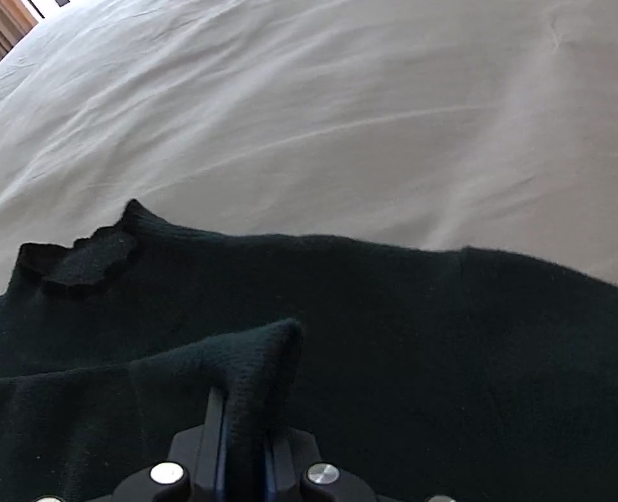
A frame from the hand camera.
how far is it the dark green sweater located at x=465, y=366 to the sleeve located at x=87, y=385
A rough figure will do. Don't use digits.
sixteen centimetres
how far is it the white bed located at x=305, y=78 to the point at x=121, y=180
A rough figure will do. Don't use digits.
fifteen centimetres
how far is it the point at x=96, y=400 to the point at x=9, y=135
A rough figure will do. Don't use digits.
forty-one centimetres
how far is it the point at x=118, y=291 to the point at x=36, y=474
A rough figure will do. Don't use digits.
ten centimetres
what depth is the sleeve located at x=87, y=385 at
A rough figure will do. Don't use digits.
fifteen centimetres
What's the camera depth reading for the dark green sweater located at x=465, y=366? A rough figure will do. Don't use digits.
thirteen centimetres
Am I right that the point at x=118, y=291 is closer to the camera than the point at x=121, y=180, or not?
yes
